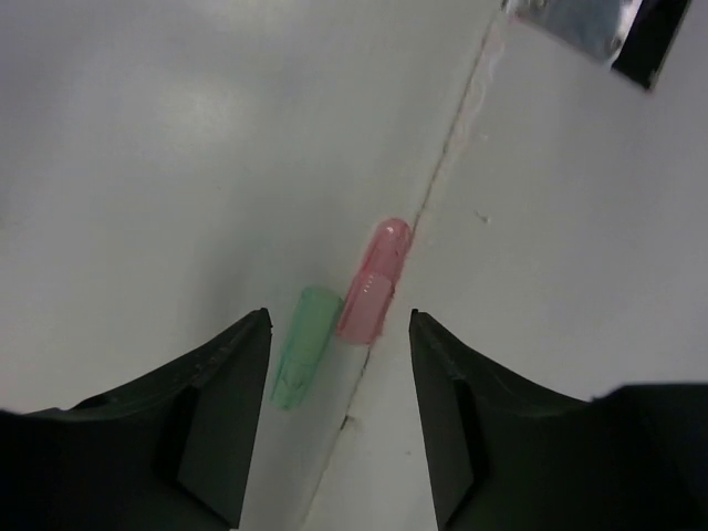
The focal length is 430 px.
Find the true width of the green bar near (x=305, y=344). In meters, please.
0.026
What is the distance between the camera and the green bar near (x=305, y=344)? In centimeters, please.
27.6
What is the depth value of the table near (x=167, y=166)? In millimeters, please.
235
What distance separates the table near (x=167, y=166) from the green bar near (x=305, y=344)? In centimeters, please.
13.2
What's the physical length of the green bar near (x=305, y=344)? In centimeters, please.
8.7
